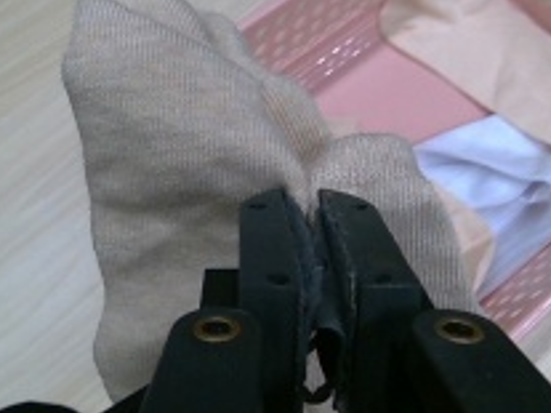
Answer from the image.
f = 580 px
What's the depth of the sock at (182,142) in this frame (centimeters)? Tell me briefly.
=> Close to 11.7 centimeters.
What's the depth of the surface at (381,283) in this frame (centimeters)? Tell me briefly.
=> Close to 8.2 centimeters.
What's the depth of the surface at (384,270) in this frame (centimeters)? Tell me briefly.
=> Close to 8.4 centimeters.
